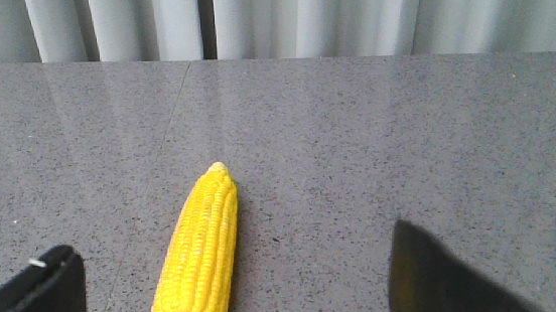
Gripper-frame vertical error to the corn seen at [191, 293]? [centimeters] 12.8 cm down.
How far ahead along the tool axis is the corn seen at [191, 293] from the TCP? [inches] 6.3 in.
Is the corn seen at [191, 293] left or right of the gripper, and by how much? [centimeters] 2.8 cm left.
